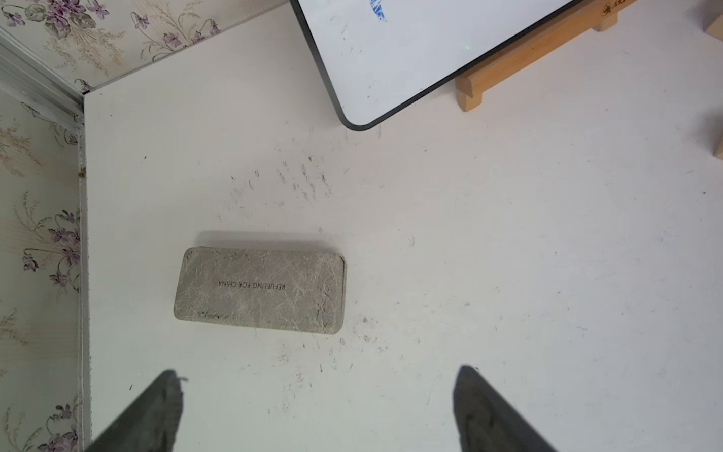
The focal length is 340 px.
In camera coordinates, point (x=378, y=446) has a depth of 30.2 cm.
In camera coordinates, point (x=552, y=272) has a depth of 32.0 cm.
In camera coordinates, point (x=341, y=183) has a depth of 36.2 cm.
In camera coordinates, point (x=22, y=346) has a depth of 33.5 cm.
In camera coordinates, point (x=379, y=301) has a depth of 32.9 cm.
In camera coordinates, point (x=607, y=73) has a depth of 35.8 cm.
